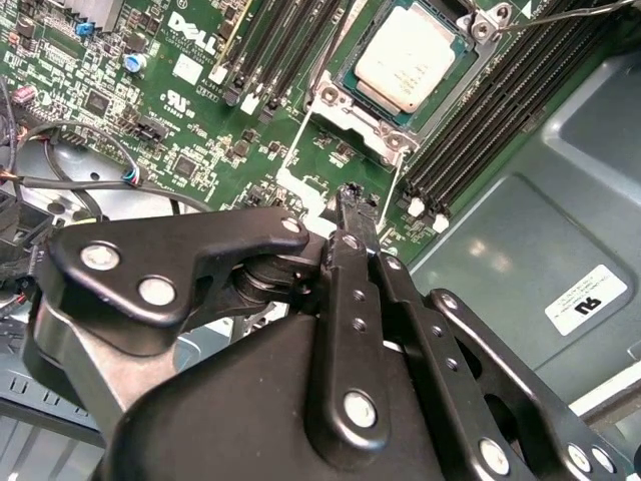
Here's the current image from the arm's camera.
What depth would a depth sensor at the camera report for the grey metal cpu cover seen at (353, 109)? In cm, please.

22.1 cm

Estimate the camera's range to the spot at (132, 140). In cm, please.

23.6 cm

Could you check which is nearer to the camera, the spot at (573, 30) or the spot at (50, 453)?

the spot at (573, 30)

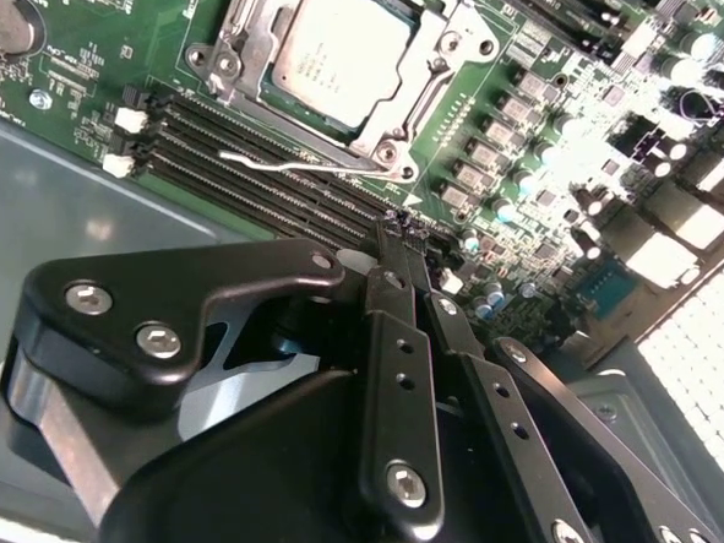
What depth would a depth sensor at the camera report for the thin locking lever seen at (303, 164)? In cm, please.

20.4 cm

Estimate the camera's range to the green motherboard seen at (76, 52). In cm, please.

18.6 cm

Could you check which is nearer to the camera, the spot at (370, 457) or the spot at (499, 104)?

the spot at (370, 457)

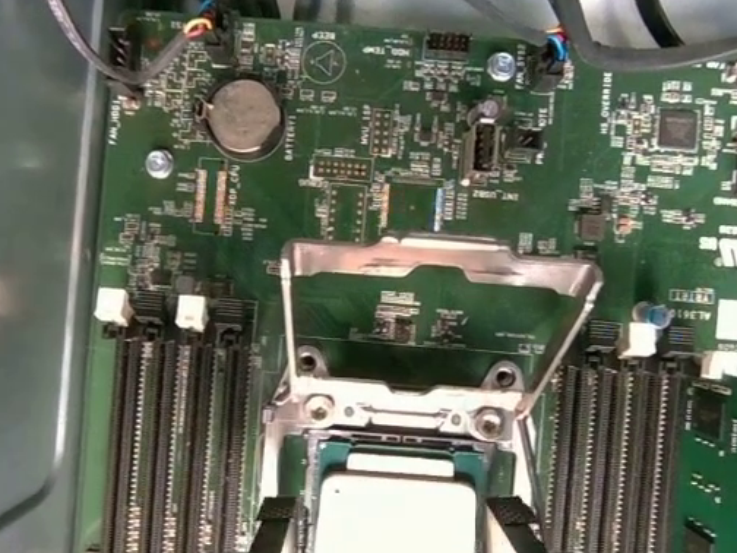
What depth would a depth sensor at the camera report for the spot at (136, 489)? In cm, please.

15.9 cm

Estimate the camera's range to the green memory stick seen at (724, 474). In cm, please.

14.0 cm

